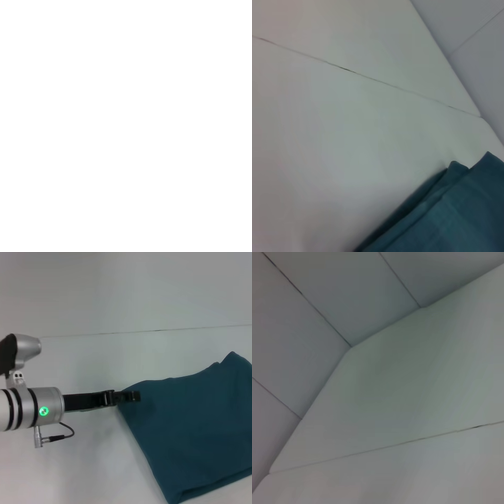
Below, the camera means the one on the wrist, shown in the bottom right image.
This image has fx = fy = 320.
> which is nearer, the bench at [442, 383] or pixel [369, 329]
Comparing the bench at [442, 383] and pixel [369, 329], the smaller distance from the camera belongs to the bench at [442, 383].
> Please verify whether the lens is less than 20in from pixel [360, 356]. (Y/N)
N
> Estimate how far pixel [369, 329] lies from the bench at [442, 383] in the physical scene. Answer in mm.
From the bench at [442, 383] to pixel [369, 329] it is 641mm.
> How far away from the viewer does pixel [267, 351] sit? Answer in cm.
The camera sees pixel [267, 351] at a depth of 109.9cm.
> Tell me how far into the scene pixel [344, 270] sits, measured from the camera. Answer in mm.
Pixel [344, 270] has a depth from the camera of 1079mm.
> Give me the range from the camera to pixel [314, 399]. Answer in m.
Pixel [314, 399] is at a depth of 1.179m.
